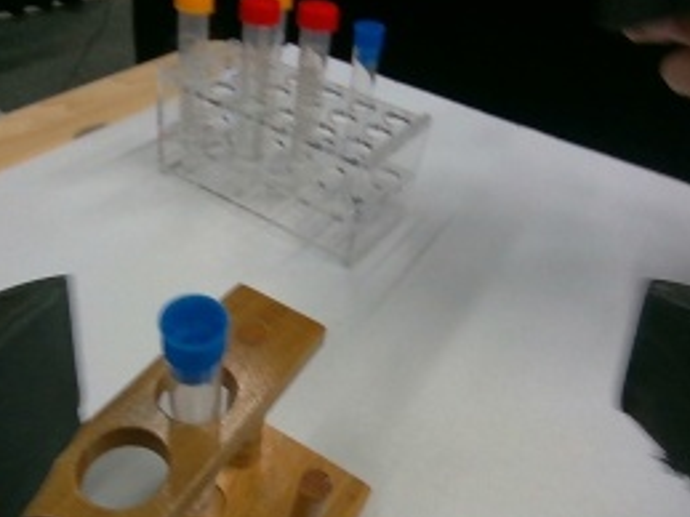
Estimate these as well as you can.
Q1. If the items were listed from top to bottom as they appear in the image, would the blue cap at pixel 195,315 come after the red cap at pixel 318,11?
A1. yes

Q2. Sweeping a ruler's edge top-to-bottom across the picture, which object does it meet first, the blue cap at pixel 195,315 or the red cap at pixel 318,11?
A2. the red cap

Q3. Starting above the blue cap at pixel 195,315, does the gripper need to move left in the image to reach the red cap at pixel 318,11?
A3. no

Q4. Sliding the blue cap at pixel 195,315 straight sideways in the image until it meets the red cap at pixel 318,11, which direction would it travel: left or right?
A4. right

